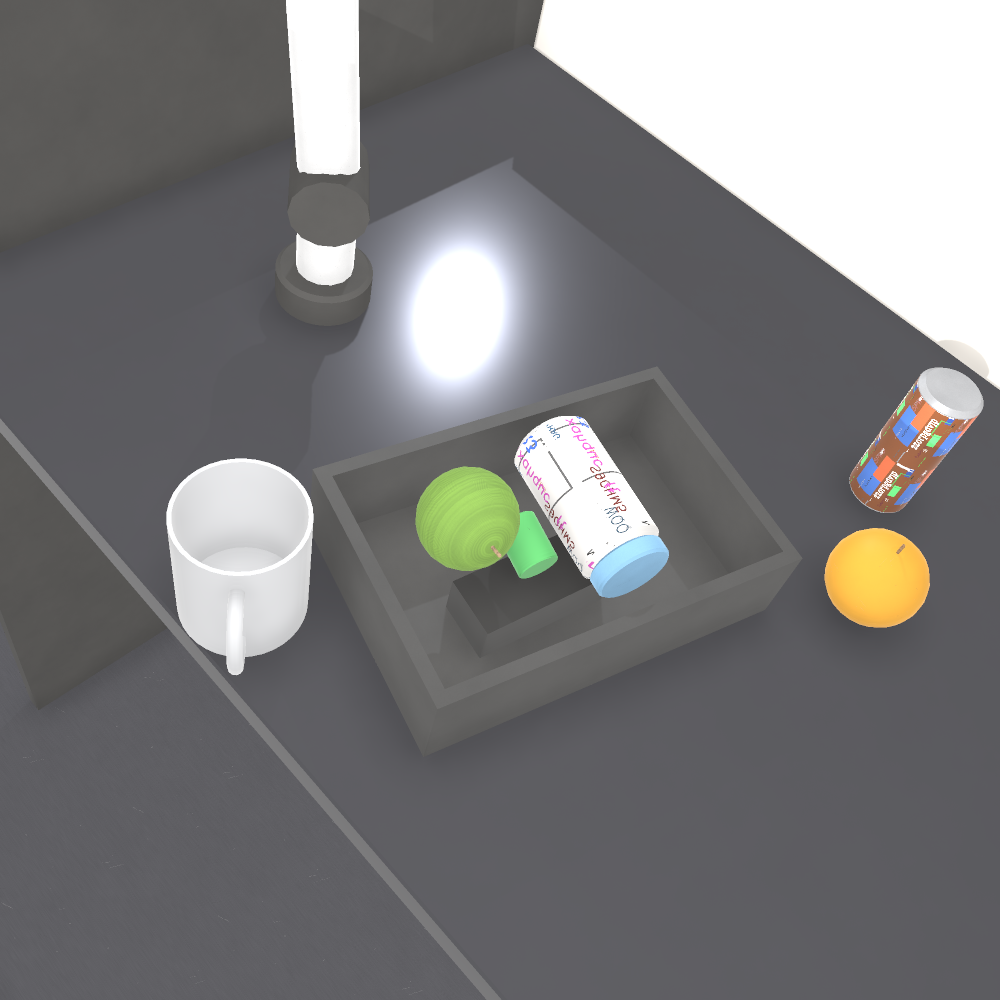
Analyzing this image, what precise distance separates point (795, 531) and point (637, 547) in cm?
22.3

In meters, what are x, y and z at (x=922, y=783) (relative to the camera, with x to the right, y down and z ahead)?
(0.307, 0.206, 0.789)

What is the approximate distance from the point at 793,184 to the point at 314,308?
0.534 meters

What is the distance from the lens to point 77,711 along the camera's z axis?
1509 mm

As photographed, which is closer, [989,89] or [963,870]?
[963,870]

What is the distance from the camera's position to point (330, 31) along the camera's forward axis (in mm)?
746

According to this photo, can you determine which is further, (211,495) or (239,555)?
(239,555)

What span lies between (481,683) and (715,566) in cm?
26.3

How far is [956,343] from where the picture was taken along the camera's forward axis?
1.090 m

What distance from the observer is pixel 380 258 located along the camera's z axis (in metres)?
1.015

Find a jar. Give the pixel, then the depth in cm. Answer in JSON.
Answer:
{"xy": [591, 506], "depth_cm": 76.1}

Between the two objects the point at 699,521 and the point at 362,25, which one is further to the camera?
the point at 362,25

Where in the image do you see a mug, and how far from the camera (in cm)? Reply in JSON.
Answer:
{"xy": [240, 537], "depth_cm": 79.1}

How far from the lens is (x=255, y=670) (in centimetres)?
75.0

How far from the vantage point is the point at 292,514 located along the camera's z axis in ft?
2.453

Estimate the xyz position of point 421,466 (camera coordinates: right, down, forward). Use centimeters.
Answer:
(-5.9, -2.5, 81.3)

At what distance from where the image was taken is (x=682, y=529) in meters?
0.884

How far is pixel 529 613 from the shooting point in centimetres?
77.0

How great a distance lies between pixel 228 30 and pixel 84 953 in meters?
1.074
